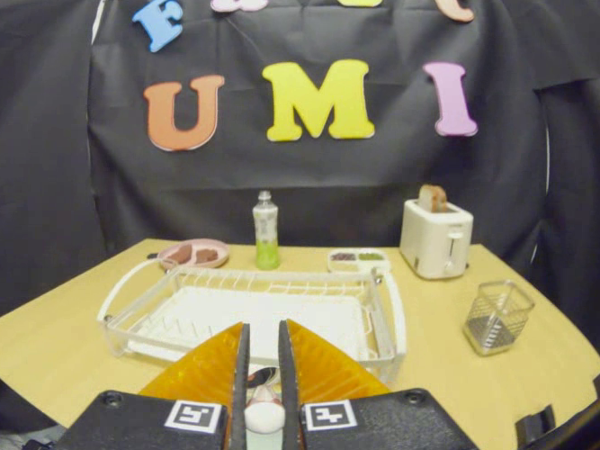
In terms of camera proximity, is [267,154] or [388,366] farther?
[267,154]

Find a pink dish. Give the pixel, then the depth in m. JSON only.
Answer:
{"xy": [192, 252], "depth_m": 0.785}

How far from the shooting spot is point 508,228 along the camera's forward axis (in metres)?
0.866

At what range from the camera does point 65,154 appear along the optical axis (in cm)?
72.7

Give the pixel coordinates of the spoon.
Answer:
(264, 411)

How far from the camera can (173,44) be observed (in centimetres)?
79.6

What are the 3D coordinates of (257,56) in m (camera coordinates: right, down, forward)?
(-0.126, -0.652, 0.814)

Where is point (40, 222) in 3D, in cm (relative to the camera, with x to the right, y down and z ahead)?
(-82.2, 0.6, 64.4)

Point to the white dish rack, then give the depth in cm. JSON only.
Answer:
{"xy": [258, 310], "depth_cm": 49.1}

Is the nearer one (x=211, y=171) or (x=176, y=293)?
(x=176, y=293)

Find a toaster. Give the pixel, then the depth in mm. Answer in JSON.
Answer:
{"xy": [436, 238], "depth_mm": 576}

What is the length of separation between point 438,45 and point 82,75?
53.16 inches

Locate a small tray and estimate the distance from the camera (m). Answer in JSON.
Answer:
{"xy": [358, 260], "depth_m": 0.720}

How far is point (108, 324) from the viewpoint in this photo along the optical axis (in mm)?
309

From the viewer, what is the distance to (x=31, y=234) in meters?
0.607

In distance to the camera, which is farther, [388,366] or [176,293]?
[176,293]

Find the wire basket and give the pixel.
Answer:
[497,317]

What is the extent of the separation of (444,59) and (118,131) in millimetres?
1219

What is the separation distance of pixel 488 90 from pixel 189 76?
3.583 ft

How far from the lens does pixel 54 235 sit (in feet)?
2.315

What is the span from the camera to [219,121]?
88.3 centimetres

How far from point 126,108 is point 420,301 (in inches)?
44.33

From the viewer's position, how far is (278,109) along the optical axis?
87.1 cm
